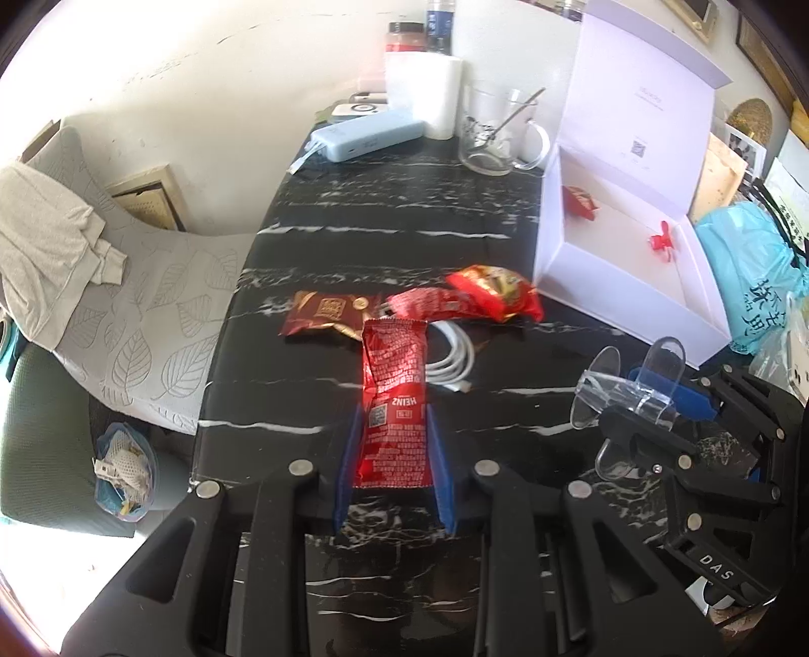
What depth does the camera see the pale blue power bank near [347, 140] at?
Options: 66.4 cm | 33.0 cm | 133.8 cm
33.0 cm
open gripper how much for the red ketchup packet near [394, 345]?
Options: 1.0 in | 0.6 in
1.0 in
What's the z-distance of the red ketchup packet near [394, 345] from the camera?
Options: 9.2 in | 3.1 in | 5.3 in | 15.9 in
5.3 in
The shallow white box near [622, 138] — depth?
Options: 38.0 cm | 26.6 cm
26.6 cm
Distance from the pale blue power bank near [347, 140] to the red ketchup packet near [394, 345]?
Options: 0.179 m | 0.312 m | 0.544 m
0.312 m
